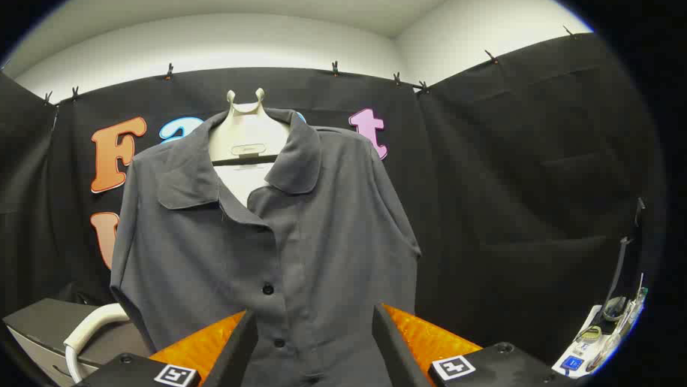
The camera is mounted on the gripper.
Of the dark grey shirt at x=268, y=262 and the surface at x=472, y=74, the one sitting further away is the surface at x=472, y=74.
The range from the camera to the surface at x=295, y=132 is 32.3 cm.
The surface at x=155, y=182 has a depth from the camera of 27.5 cm.
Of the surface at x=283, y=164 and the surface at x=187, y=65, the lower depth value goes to the surface at x=283, y=164.
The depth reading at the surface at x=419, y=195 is 111.9 cm.
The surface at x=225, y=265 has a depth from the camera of 26.8 cm.
